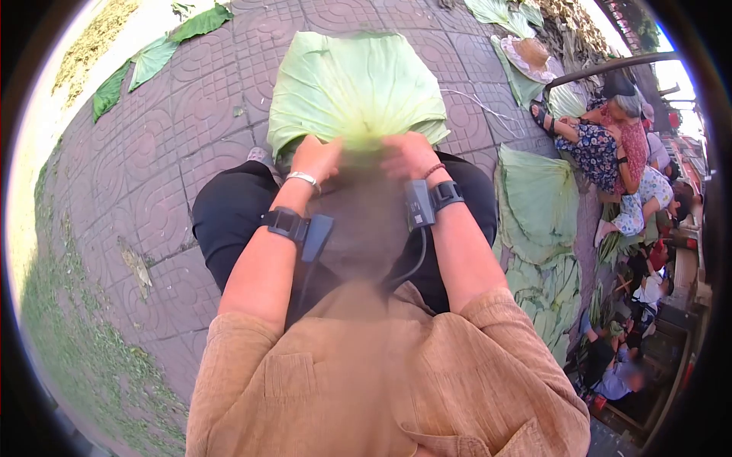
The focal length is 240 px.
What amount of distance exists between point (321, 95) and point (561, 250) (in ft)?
4.38

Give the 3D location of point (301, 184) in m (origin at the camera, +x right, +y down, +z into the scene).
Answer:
(-0.084, -0.062, 0.310)

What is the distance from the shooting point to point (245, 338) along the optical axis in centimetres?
20.1

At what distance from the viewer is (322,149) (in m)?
0.34

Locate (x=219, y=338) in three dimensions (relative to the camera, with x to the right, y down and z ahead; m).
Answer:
(-0.154, 0.117, 0.197)

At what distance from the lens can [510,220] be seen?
2.860 feet

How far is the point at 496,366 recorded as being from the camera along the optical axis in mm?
175

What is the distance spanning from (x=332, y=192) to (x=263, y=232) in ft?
1.53

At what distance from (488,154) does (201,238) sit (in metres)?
1.00

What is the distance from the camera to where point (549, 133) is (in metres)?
0.89

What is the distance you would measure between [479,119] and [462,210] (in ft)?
2.42

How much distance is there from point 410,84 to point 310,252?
0.43 metres

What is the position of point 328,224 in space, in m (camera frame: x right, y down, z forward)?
(-0.049, -0.008, 0.320)

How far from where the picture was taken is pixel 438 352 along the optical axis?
0.767ft

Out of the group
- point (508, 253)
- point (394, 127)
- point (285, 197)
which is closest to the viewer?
point (285, 197)

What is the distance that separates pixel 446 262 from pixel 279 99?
0.45 metres

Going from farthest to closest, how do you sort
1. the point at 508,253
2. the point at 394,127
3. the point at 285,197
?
the point at 508,253 → the point at 394,127 → the point at 285,197

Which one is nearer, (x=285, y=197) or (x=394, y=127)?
(x=285, y=197)

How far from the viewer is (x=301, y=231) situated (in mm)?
312

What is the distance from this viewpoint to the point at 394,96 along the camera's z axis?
1.435ft

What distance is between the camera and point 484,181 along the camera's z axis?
36.8cm
